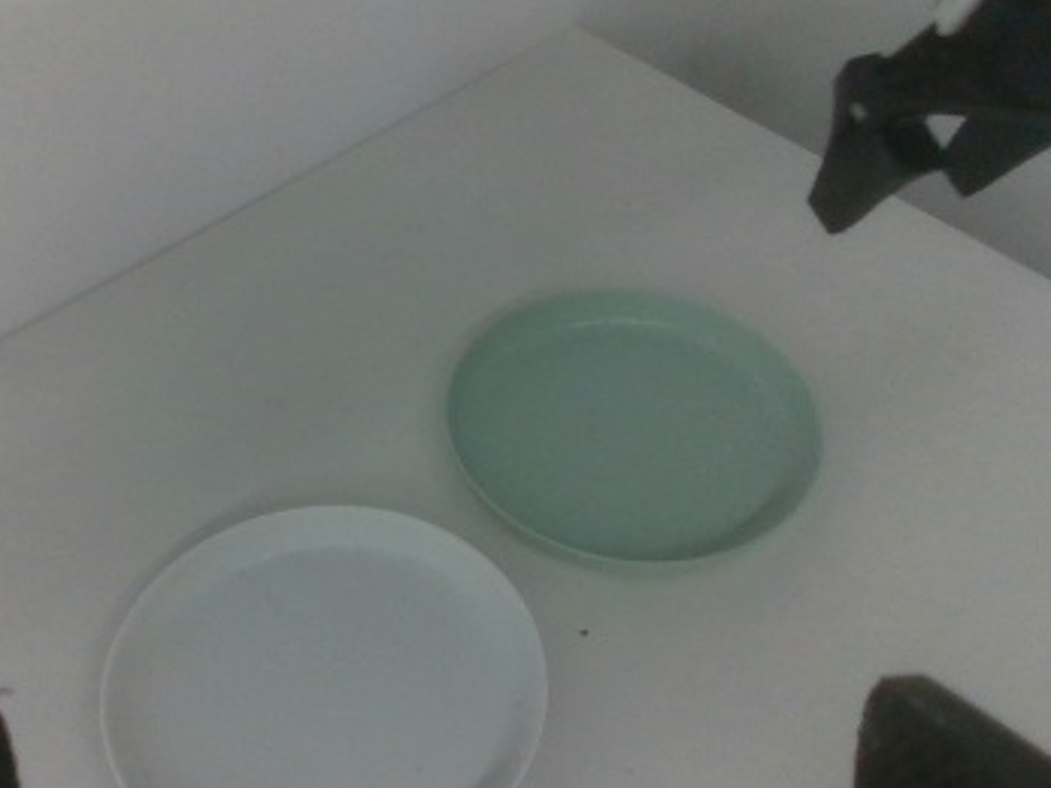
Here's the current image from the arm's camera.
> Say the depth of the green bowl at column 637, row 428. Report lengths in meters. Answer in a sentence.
The camera is separated from the green bowl at column 637, row 428 by 0.710 m.
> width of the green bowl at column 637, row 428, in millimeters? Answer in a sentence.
From the image, the width of the green bowl at column 637, row 428 is estimated at 187 mm.
